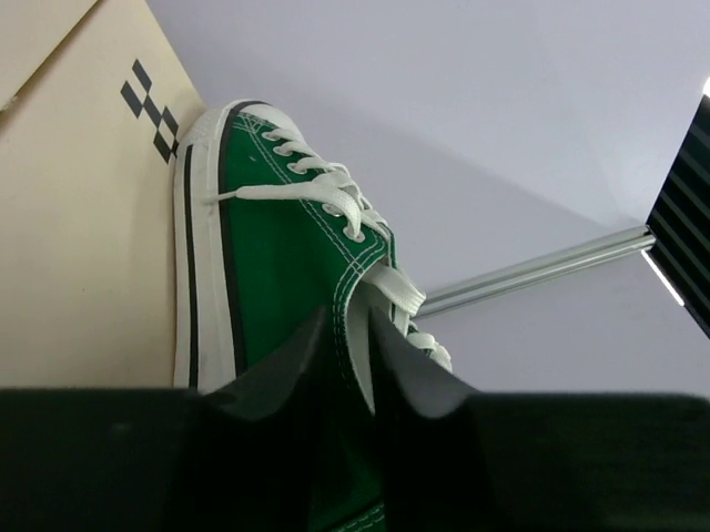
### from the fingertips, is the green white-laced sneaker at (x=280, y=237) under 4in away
Yes.

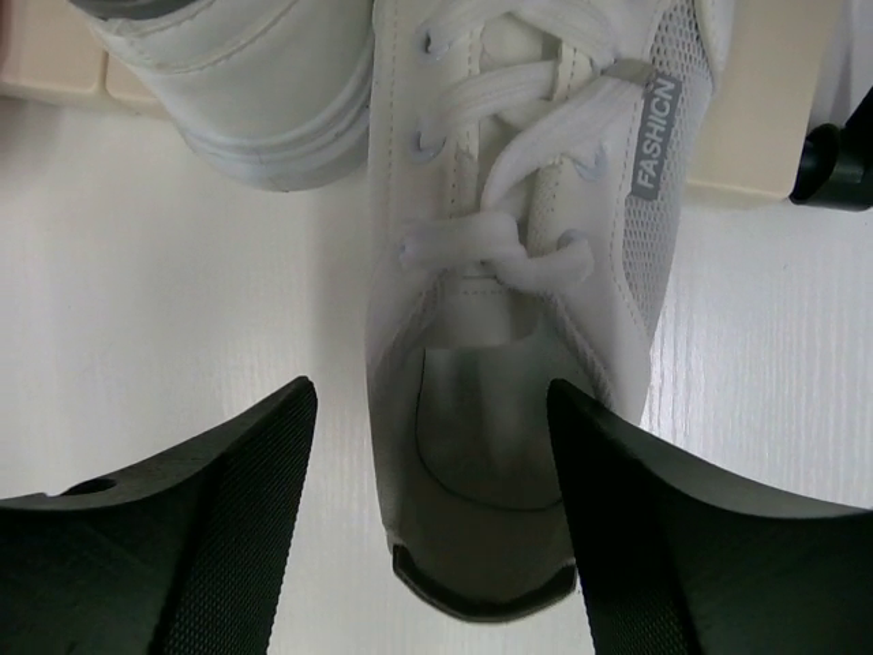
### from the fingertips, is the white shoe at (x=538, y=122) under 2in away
No.

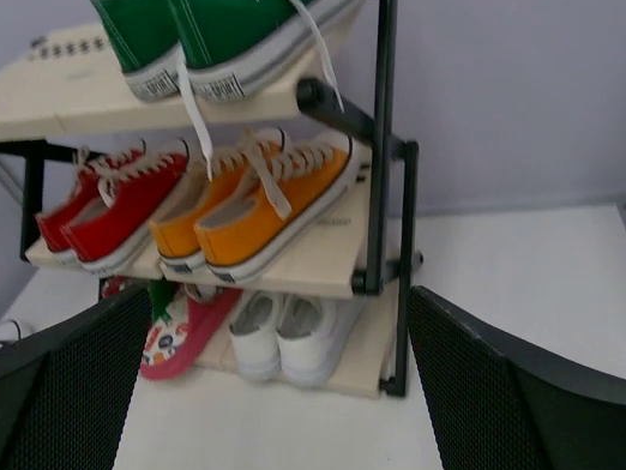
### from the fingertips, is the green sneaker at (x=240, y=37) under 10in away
Yes.

